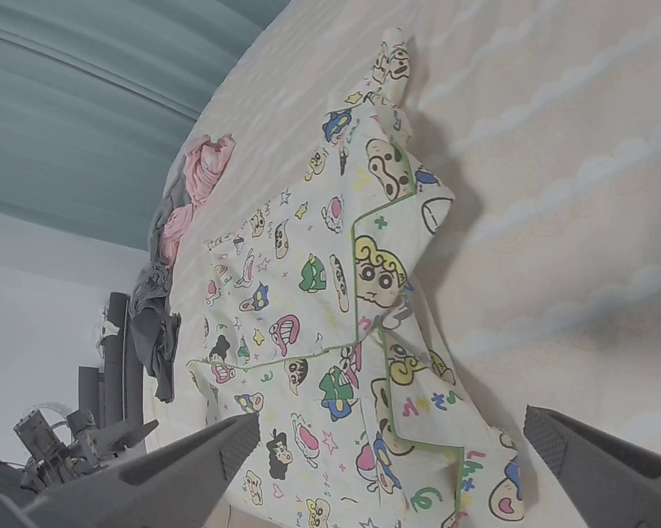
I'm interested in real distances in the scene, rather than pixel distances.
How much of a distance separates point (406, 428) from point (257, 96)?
0.78 metres

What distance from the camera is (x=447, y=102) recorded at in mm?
227

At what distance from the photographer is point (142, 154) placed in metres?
1.66

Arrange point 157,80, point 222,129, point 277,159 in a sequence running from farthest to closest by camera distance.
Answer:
point 157,80 → point 222,129 → point 277,159

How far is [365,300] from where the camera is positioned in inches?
7.41

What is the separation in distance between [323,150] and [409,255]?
204 millimetres

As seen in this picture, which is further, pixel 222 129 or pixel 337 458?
pixel 222 129

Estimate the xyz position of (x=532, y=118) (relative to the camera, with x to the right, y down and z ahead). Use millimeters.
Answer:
(145, -111, 164)

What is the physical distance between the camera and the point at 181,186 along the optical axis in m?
0.75

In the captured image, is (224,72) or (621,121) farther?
(224,72)

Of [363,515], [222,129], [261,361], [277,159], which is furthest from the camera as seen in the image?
[222,129]

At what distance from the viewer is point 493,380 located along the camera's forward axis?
0.16m

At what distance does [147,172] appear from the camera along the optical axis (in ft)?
5.91

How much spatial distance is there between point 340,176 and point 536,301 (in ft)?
0.69

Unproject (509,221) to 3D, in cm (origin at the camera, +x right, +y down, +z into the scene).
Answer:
(12.3, -3.1, 17.2)

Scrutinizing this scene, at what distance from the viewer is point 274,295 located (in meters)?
0.36

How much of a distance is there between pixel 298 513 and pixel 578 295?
0.35 metres

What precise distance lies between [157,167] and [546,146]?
86.18 inches

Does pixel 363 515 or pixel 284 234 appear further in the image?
pixel 284 234

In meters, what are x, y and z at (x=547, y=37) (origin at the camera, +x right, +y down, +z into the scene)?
(0.164, -0.188, 0.149)

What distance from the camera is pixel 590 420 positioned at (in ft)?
0.35

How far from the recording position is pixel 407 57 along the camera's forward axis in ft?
0.80

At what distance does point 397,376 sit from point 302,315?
168 mm
